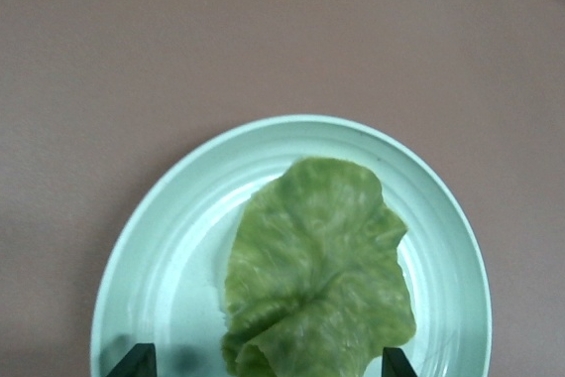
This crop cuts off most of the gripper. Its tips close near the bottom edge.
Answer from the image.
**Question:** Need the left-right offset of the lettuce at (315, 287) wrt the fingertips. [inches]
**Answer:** 0.8 right

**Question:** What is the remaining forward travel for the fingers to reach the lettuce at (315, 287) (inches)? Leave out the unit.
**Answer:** 1.1

